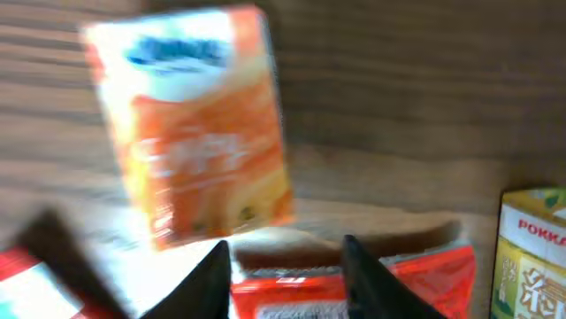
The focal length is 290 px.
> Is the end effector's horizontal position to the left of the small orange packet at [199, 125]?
no
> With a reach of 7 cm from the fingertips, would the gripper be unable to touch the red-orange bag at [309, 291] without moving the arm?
no
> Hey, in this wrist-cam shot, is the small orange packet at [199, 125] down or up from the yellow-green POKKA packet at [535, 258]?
up
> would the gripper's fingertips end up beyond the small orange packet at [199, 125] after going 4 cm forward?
yes
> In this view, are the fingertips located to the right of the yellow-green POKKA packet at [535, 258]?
no
